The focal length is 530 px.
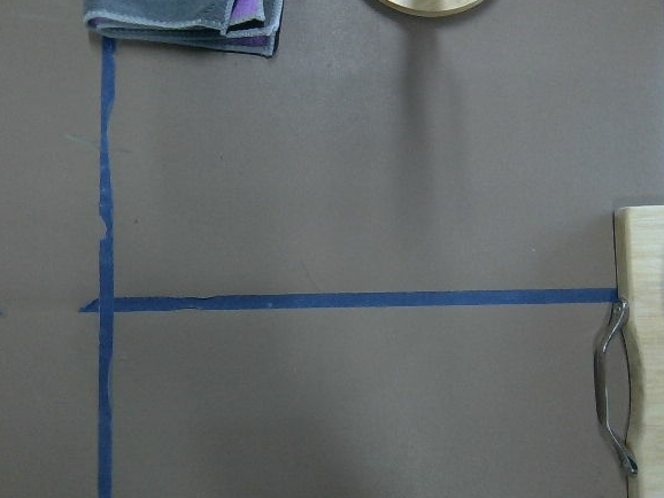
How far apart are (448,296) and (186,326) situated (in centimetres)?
18.3

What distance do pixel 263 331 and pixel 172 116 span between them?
164mm

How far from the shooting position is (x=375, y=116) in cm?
37.4

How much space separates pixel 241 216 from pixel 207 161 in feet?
0.151

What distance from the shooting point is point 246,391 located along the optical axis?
368mm

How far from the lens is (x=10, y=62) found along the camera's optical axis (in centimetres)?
37.1

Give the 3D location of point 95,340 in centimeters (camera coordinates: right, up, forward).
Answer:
(-16.4, -6.3, 36.8)

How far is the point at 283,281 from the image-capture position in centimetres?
37.0

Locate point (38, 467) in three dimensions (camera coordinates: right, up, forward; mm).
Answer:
(-202, -151, 365)

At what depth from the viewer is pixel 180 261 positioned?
370 millimetres

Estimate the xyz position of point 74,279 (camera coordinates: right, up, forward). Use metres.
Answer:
(-0.180, -0.021, 0.368)

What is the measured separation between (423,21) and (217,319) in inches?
10.07

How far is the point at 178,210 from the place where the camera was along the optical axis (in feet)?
1.216

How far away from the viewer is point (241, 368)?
368 mm

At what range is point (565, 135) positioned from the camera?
1.230ft

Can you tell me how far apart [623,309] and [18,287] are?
0.415m

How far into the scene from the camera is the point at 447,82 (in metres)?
0.375

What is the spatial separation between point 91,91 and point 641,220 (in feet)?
1.277
